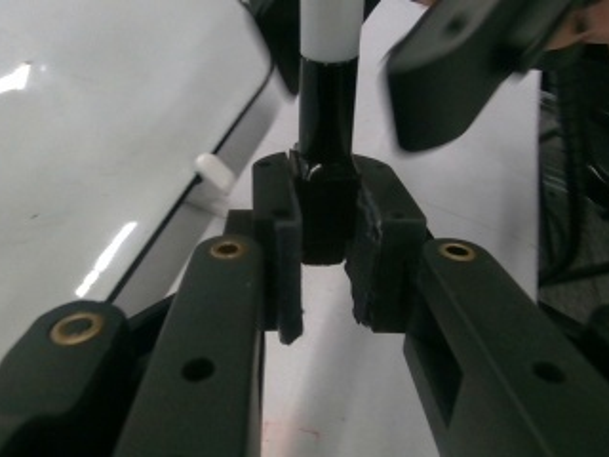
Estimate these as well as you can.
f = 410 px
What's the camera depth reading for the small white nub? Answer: Roughly 20.5 cm.
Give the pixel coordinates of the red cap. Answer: The camera can't see the red cap from here.
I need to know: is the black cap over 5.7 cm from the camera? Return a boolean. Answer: True
